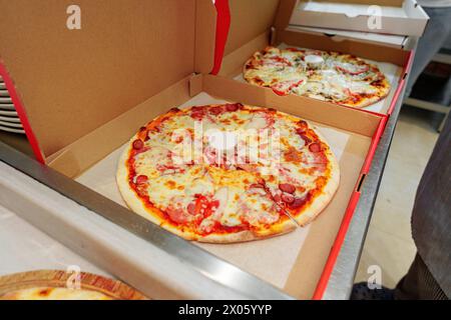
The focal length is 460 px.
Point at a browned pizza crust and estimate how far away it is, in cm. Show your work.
Pixel: (347, 102)
Edge pixels: (243, 68), (389, 91)
Size in the image = √((389 - 243)² + (91 - 68)²) = 148 px
Actual size ≈ 30.0 cm
Depth = focal length × actual size / size in the image = 460 × 30.0 / 148 = 93.2 cm
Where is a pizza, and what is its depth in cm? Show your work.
Pixel: (227, 173)
Edge pixels: (118, 171), (339, 173)
Size in the image = √((339 - 118)² + (173 - 171)²) = 221 px
Actual size ≈ 32.0 cm
Depth = focal length × actual size / size in the image = 460 × 32.0 / 221 = 66.6 cm
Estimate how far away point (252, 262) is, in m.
0.566
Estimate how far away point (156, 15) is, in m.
0.697
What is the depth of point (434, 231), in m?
0.655
